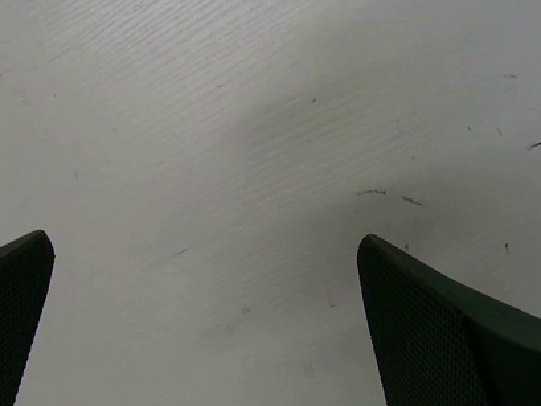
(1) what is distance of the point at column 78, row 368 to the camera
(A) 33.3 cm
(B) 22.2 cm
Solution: A
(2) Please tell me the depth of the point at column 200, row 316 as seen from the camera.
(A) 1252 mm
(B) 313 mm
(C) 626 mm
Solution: B
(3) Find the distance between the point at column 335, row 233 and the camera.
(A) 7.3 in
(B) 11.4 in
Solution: B
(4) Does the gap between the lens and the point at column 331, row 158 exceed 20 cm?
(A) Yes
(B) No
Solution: A
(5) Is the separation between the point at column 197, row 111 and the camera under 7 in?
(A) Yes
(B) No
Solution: B
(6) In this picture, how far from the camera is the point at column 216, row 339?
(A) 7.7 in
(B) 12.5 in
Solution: B
